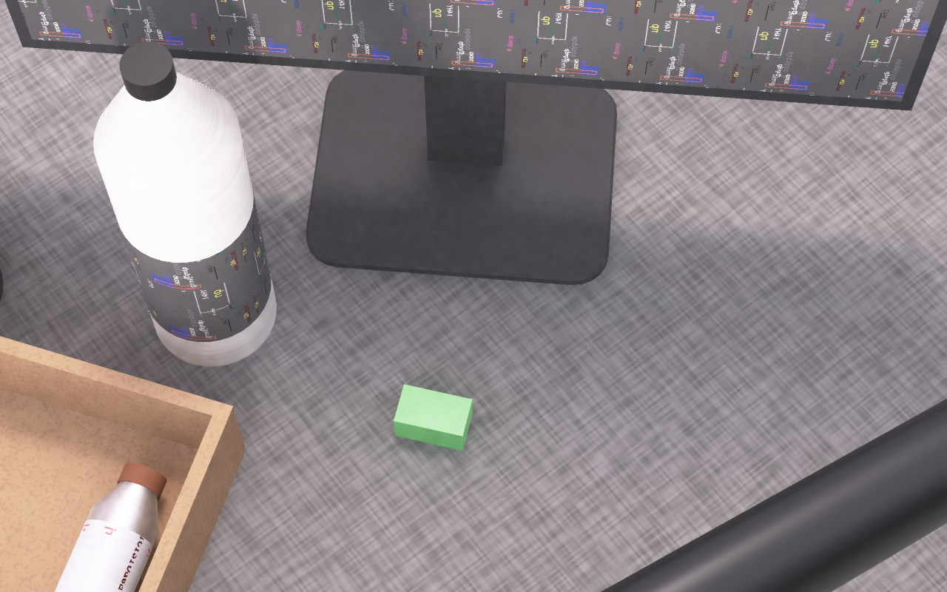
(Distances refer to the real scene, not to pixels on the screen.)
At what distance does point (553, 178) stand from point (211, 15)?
291mm

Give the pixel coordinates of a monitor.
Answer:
(546, 140)

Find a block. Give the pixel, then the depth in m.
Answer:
[433, 417], 1.251 m

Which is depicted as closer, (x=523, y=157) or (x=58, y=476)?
(x=58, y=476)

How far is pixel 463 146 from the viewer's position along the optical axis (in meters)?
1.341

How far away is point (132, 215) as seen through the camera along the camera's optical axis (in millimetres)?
1118

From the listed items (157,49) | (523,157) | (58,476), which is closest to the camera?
(157,49)

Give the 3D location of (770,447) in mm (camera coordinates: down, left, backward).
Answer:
(104, -204, -1269)

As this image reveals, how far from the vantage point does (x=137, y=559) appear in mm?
1194

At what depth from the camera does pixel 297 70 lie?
1411mm

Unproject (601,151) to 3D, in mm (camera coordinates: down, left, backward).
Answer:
(-107, -95, -1366)

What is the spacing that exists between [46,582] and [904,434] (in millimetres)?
703

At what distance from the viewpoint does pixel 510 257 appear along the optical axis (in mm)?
1325

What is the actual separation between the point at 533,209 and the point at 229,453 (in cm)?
29.0

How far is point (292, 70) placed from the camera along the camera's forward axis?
141.1 cm

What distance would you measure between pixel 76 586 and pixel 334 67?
0.382 meters

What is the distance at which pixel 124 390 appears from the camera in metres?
1.209

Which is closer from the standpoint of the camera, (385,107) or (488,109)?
(488,109)

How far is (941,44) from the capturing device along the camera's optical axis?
1.422 meters
